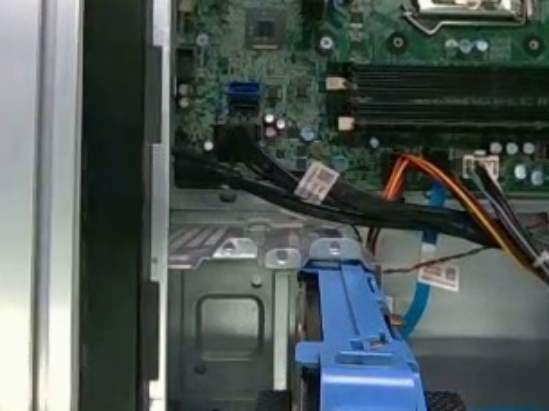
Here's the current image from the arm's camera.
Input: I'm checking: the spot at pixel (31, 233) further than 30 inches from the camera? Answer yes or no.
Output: no
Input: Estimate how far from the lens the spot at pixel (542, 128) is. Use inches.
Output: I'd say 14.8 inches.
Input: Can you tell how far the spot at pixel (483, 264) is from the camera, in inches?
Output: Estimated at 15.9 inches.
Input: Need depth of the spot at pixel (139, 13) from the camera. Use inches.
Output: 8.9 inches from the camera.
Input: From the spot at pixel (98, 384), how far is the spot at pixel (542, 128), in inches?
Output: Estimated: 10.4 inches.
